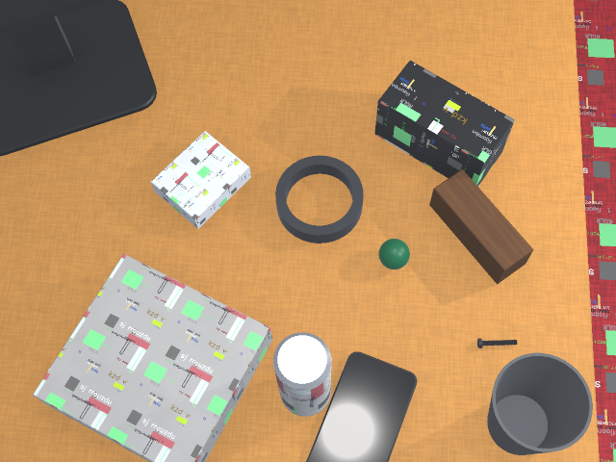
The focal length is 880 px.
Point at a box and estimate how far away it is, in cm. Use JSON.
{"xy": [155, 365], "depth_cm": 88.4}
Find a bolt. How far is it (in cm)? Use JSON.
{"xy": [496, 343], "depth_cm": 92.7}
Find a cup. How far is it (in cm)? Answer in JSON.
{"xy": [539, 405], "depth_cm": 90.3}
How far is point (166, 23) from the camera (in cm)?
110.4
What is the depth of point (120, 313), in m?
0.906
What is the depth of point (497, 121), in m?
0.952
